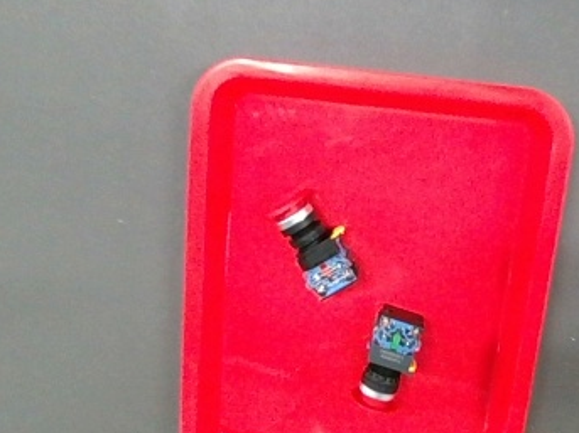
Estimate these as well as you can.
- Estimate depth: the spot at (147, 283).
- 0.535 m
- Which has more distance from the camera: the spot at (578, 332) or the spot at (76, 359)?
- the spot at (76, 359)
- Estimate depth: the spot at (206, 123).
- 0.474 m
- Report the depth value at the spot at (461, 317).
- 0.494 m
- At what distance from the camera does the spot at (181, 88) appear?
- 0.499 m
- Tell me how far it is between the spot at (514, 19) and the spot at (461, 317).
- 0.224 m
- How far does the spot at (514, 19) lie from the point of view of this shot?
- 0.446 m
